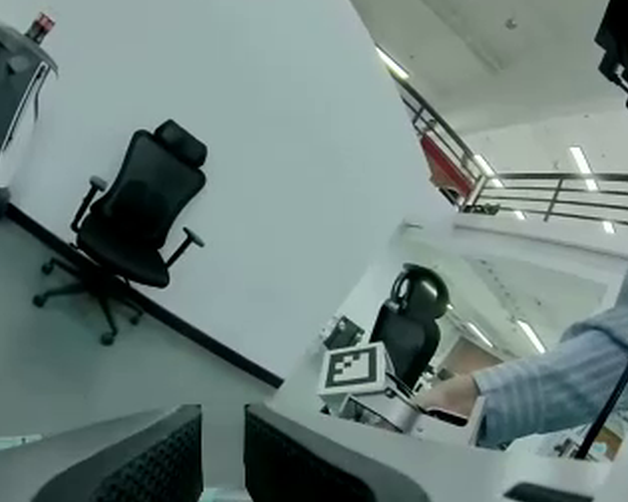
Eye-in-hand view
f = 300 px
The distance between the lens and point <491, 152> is 6.589 m.
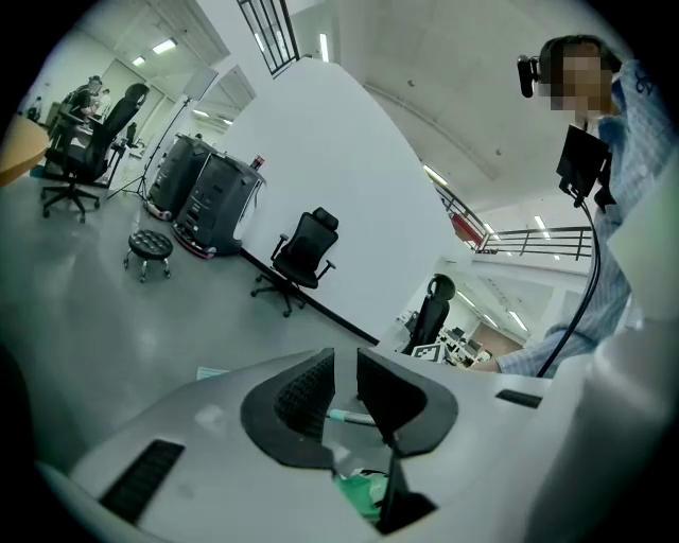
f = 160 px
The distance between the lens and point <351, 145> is 1.863 m.
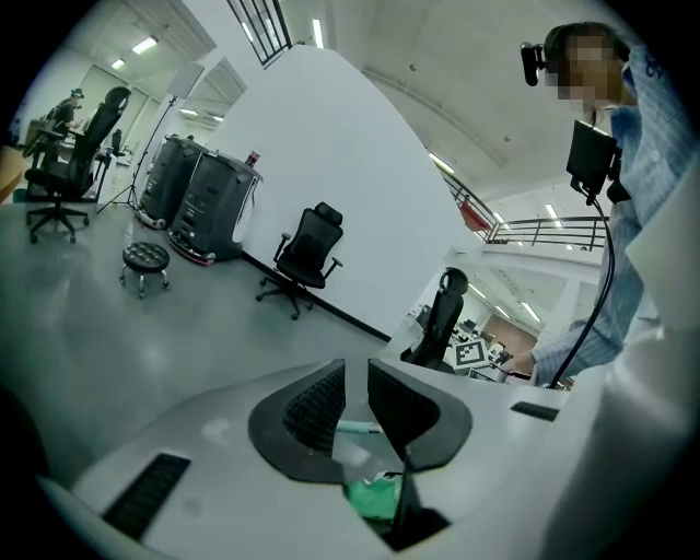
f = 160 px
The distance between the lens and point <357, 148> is 1.764 m.
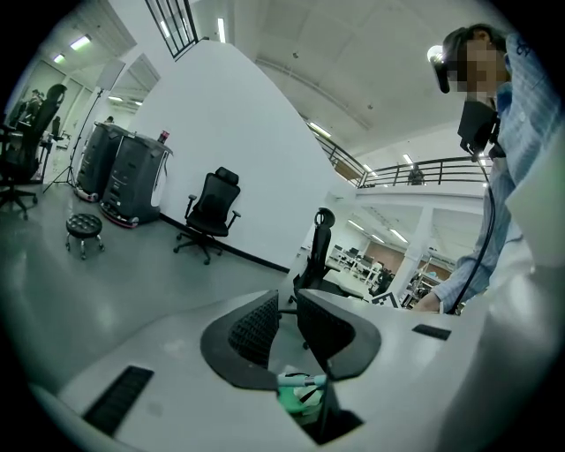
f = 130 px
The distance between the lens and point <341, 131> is 5.912 m.
